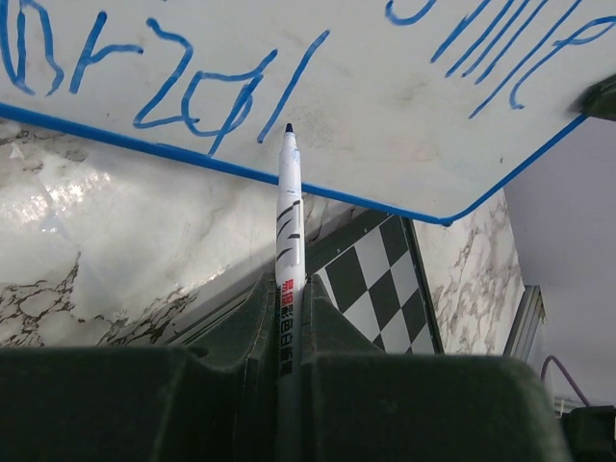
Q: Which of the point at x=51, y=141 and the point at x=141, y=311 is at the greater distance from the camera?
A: the point at x=141, y=311
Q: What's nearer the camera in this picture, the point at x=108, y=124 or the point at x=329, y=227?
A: the point at x=108, y=124
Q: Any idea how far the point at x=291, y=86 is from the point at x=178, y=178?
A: about 80mm
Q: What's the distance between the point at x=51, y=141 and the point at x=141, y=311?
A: about 81mm
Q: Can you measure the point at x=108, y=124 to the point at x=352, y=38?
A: about 93mm
